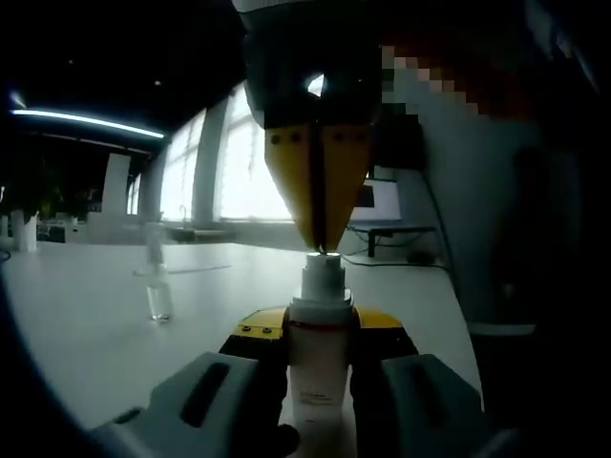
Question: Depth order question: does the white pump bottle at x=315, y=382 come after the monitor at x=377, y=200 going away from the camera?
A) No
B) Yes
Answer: A

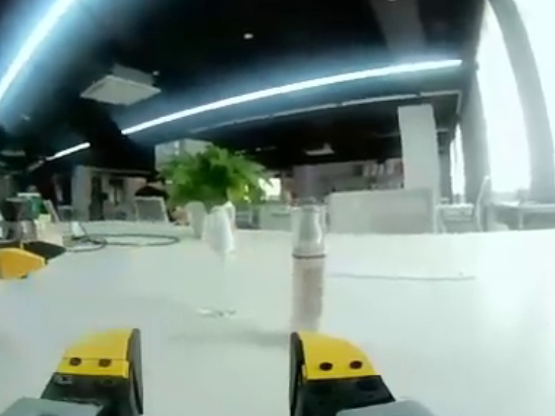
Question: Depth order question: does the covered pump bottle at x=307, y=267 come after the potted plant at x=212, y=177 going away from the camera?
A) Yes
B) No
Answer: B

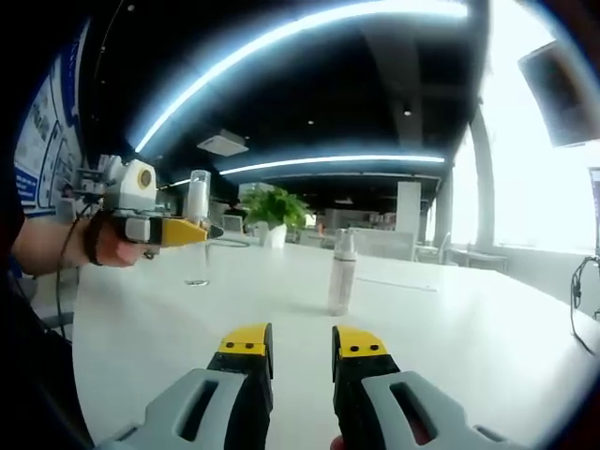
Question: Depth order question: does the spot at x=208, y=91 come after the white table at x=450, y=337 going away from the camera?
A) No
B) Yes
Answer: B

